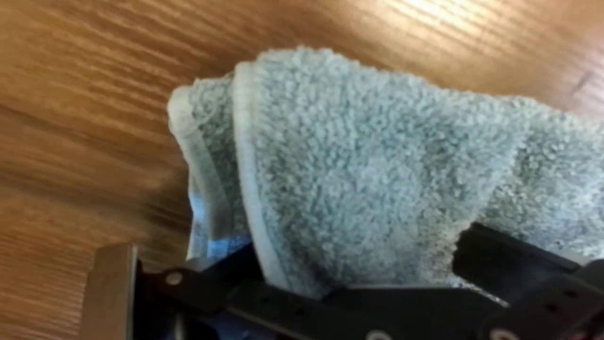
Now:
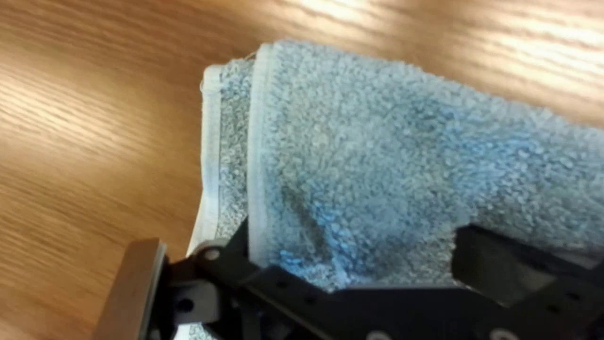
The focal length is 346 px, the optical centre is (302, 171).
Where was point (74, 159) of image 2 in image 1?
out of view
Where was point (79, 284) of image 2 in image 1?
out of view
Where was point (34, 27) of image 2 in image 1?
out of view
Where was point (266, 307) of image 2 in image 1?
on the gripper
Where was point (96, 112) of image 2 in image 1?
out of view
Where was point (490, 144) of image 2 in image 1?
moved
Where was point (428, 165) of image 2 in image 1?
moved
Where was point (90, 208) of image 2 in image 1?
out of view
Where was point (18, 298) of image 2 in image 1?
out of view
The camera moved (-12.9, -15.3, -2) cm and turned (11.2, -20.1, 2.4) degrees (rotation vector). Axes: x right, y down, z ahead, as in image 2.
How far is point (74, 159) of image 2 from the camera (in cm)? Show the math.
Match in image 1: out of view, so can't triangulate
Depth by eye: about 17.7 cm
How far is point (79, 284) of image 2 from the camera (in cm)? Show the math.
Match in image 1: out of view, so can't triangulate
Depth by eye: about 18.7 cm
